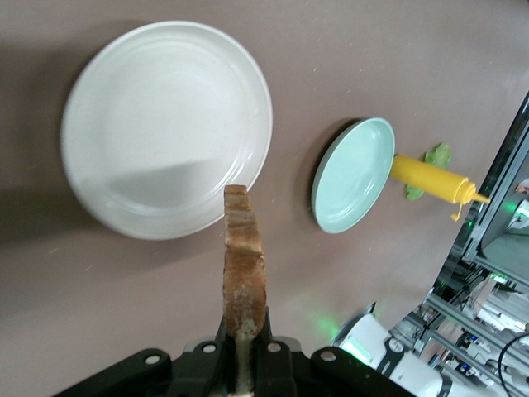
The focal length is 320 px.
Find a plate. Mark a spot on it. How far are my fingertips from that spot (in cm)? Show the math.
Where the fingertips would meet: at (247, 323), depth ≈ 16.4 cm
Plate: at (168, 116), depth ≈ 28.6 cm
Ahead = object depth − fingertip depth = 28.6 − 16.4 = 12.2 cm
Right of the fingertips ≈ -7.8 cm
Down from the fingertips ≈ -13.9 cm
Total distance = √(ahead² + right² + down²) = √(12.2² + (-7.8)² + (-13.9)²) = 20.1 cm
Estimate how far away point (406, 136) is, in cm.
62.5
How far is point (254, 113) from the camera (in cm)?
34.0
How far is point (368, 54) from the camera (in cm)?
44.3
